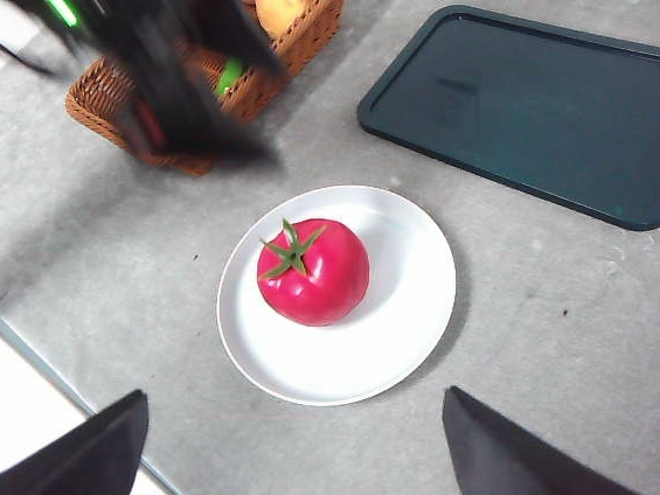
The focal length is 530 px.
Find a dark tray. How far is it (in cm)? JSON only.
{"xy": [544, 110], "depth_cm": 42.7}
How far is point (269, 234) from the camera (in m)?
0.448
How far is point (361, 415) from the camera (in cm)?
36.4
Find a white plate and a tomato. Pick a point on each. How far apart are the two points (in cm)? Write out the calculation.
White plate: pixel (341, 362), depth ≈ 38.2 cm
Tomato: pixel (313, 267), depth ≈ 35.1 cm
Gap in the image plane ≈ 7.2 cm
Depth gap = 38.2 - 35.1 = 3.1 cm
Distance = sqrt(gap in the image plane^2 + depth gap^2) = sqrt(7.2^2 + 3.1^2) = 7.8 cm
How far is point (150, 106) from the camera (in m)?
0.289
